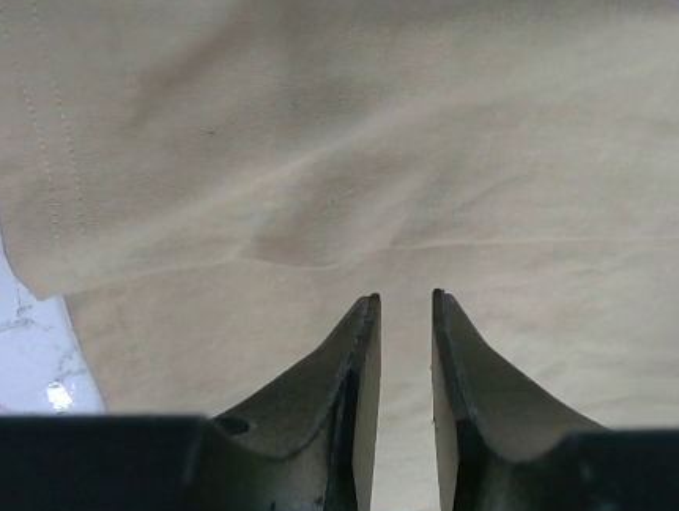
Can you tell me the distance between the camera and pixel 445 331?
0.377 feet

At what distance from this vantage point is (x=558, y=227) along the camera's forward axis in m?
0.225

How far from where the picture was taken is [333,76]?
165 millimetres

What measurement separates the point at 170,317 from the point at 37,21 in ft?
0.395

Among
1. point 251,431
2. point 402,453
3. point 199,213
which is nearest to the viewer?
point 251,431

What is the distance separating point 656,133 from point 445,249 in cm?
8.4

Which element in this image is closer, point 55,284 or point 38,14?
point 38,14

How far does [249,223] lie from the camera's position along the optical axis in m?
0.213

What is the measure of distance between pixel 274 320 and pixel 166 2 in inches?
5.19

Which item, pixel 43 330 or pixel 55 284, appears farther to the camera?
pixel 43 330

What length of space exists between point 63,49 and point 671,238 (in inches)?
8.68

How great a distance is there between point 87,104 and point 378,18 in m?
0.078

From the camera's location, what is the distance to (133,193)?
186 mm

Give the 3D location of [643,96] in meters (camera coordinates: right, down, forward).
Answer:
(0.094, -0.049, 0.180)

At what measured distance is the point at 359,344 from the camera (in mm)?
110

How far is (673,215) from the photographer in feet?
0.738

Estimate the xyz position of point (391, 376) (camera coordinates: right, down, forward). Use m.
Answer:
(0.024, 0.054, 0.282)

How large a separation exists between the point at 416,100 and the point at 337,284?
3.43 inches

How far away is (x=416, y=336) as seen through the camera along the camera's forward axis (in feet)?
0.868

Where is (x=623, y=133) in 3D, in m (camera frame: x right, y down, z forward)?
(0.093, -0.040, 0.193)

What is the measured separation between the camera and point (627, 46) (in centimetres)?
16.2

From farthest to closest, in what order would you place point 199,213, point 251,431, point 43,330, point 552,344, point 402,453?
1. point 402,453
2. point 552,344
3. point 43,330
4. point 199,213
5. point 251,431

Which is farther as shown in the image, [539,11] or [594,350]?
[594,350]
